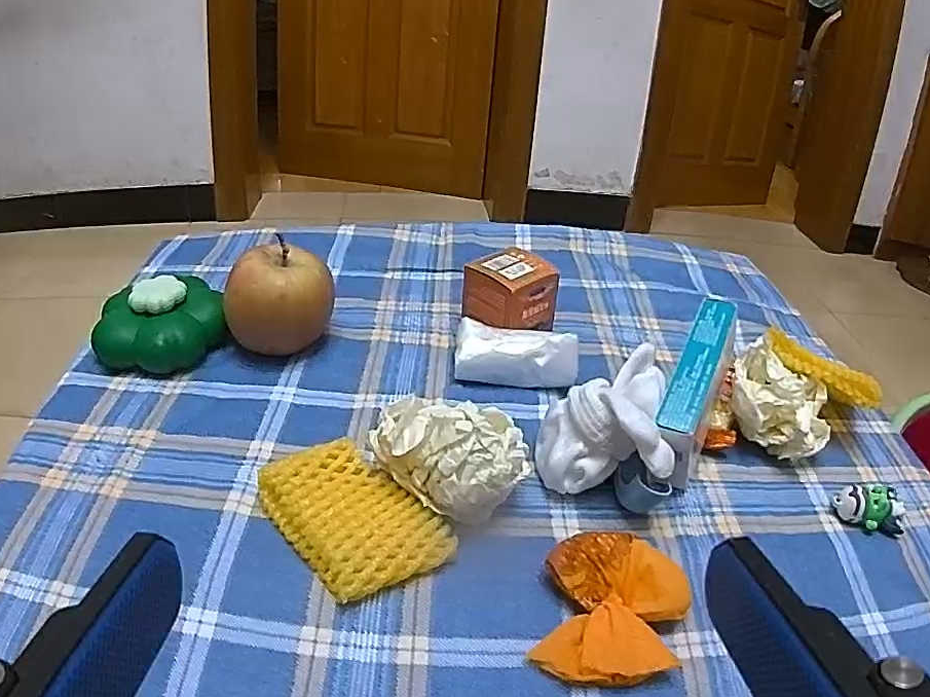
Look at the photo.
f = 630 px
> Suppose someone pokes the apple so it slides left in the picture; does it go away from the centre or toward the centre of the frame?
away from the centre
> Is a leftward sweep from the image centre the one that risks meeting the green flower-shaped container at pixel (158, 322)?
yes
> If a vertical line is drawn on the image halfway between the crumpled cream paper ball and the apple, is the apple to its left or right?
left
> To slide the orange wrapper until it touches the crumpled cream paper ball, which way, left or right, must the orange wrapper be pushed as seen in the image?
left
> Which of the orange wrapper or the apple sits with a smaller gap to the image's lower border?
the orange wrapper
